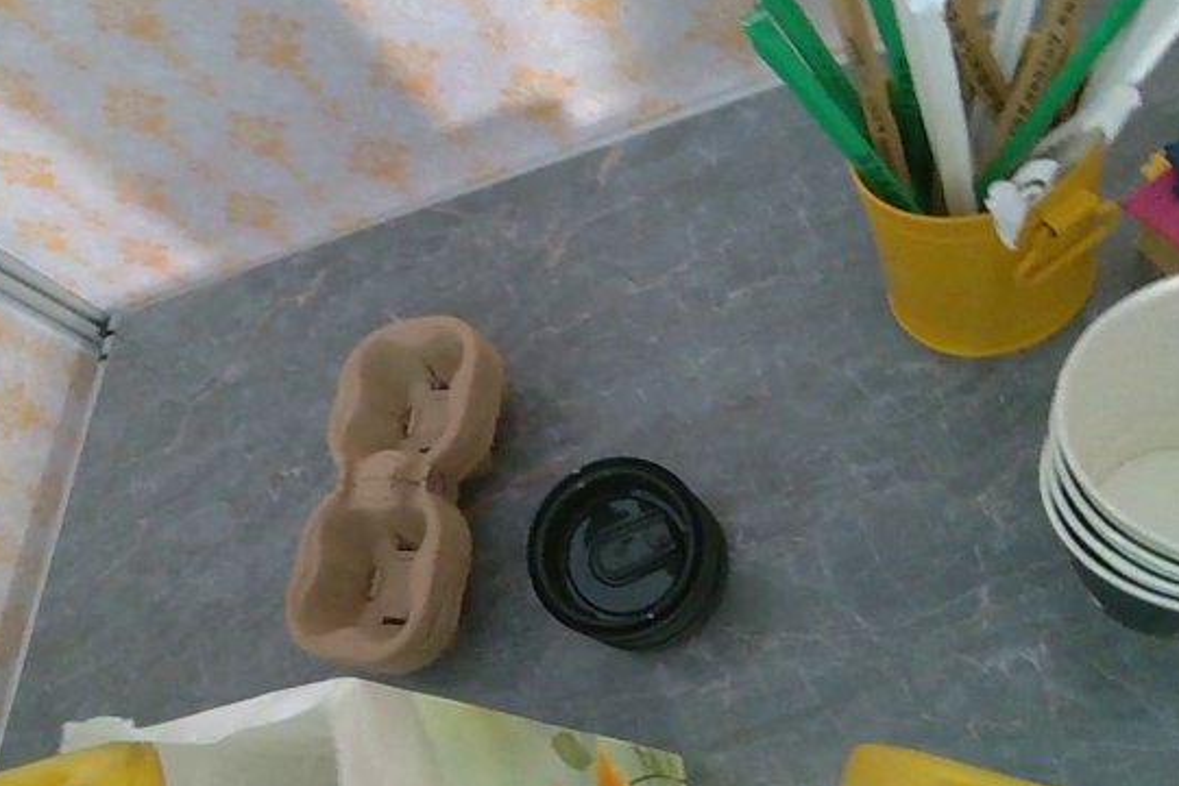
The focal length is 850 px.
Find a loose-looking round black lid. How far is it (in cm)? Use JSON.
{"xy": [626, 551], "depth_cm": 42.5}
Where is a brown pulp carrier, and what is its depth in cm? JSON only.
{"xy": [395, 495], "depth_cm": 49.3}
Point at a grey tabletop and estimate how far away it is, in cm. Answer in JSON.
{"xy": [820, 604], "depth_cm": 41.6}
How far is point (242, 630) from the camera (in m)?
0.61
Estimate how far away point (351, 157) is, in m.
0.68
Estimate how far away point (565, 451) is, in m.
0.53
